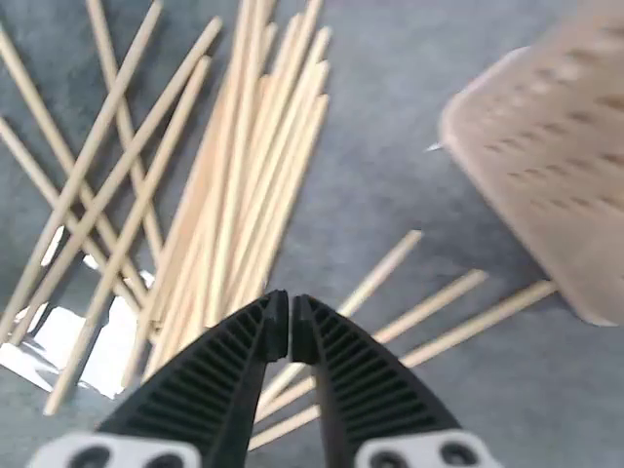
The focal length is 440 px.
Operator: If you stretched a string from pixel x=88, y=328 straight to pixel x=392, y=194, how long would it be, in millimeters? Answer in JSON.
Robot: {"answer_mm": 170}
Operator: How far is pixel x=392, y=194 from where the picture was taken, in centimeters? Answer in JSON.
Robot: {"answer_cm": 22.9}
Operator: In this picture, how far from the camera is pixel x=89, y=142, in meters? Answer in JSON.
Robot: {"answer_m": 0.216}
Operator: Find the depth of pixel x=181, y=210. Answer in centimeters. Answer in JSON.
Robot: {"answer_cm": 21.8}
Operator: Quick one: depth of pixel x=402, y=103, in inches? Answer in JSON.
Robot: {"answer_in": 9.0}
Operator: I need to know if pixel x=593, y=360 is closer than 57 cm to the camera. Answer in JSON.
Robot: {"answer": true}
